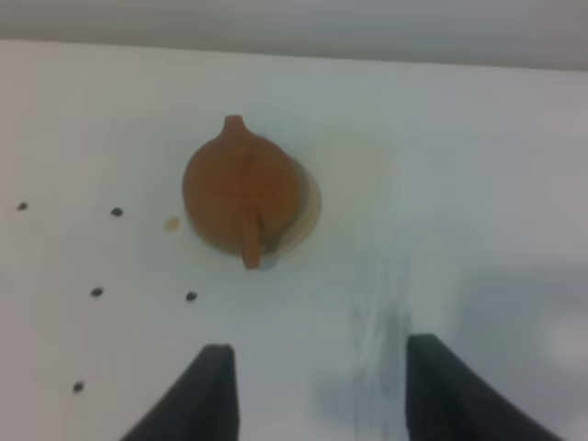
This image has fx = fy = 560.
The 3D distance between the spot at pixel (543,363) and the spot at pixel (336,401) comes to 15.1 centimeters.
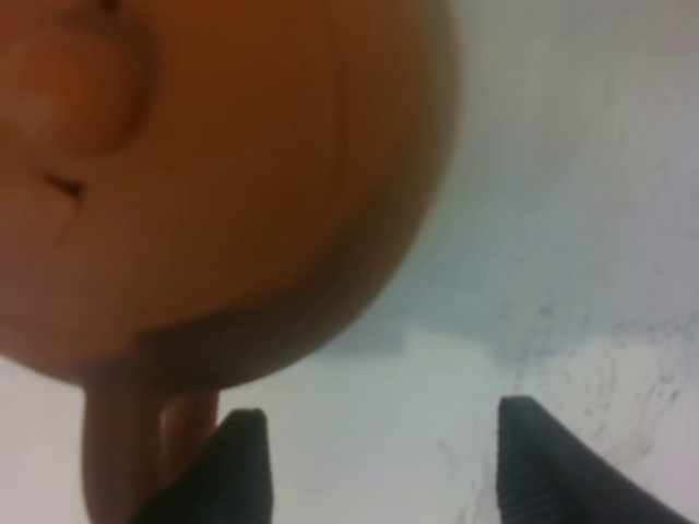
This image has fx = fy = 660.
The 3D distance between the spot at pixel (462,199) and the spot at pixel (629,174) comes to 4.2 centimeters.
